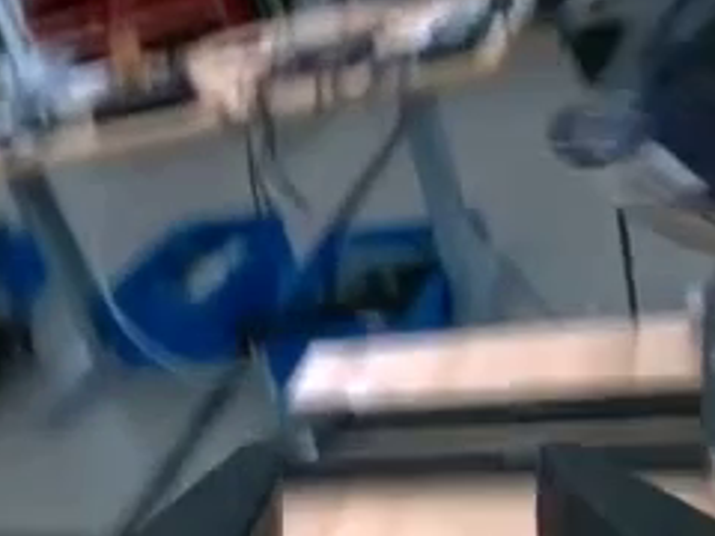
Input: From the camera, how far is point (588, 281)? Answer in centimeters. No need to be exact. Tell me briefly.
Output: From the viewpoint of this photo, point (588, 281) is 260 centimeters away.
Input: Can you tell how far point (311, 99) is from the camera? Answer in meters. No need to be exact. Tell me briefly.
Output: The estimated depth of point (311, 99) from the camera is 2.01 meters.
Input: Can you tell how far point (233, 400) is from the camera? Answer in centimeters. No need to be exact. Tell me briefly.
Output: Looking through the camera, point (233, 400) is about 261 centimeters away.
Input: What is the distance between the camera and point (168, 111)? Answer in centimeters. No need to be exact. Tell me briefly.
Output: The range from the camera to point (168, 111) is 218 centimeters.
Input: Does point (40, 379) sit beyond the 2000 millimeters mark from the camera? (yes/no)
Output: Yes.
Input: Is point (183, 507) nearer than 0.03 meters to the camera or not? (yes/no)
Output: No.
